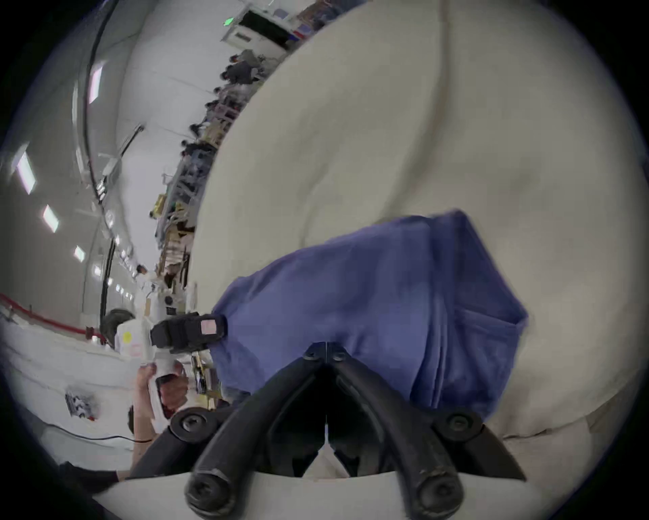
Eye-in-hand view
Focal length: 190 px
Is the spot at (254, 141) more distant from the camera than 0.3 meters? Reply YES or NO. YES
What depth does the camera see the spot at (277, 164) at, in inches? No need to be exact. 13 inches
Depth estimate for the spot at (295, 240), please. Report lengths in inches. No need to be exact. 10 inches
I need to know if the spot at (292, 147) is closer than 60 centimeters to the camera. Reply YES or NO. YES
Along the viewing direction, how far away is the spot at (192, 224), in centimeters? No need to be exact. 363 centimeters
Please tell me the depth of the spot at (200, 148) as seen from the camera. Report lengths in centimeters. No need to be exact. 413 centimeters
